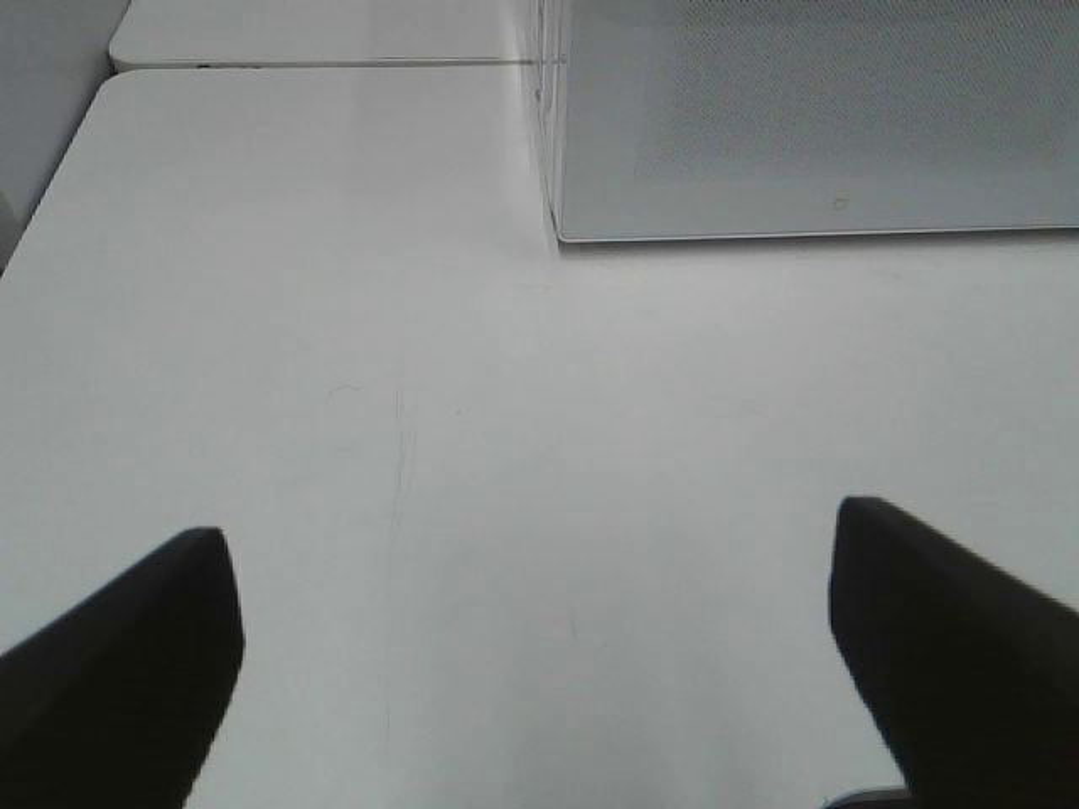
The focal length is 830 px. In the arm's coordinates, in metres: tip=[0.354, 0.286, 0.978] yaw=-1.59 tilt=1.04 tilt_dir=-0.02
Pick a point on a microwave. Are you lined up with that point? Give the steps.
Microwave: at (698, 118)
Going straight down, the gripper lands: below the image
Offset right in the image ≈ 0.093 m
Offset up in the image ≈ 0.345 m
Image right, in the arm's axes = (cos(yaw), sin(yaw)) = (cos(-1.59), sin(-1.59)) = (-0.019, -1.000)
Image up, in the arm's axes = (-sin(yaw), cos(yaw)) = (1.000, -0.019)
Move = offset right × image right + offset up × image up = 0.093 × (-0.019, -1.000) + 0.345 × (1.000, -0.019) = (0.343, -0.100) m
Goal = tip + move = (0.354, 0.286) + (0.343, -0.100) = (0.697, 0.186) m
Length of the move = √(0.343² + (-0.100)²) = 0.357 m
Lined up (within 0.02 m)? 0.357 ≥ 0.02, so no
